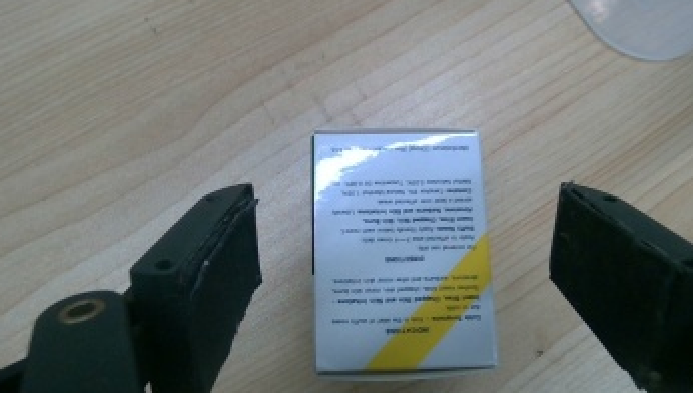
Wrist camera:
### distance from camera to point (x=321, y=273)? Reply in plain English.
About 10.9 centimetres from the camera.

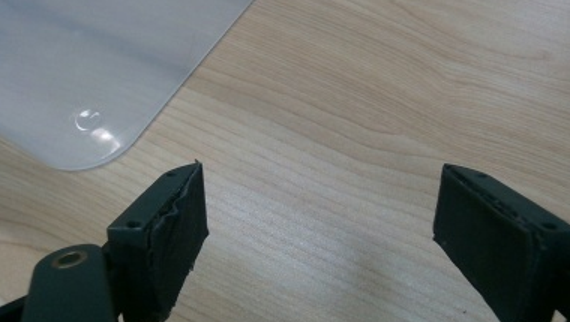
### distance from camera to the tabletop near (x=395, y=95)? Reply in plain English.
About 17.1 centimetres from the camera.

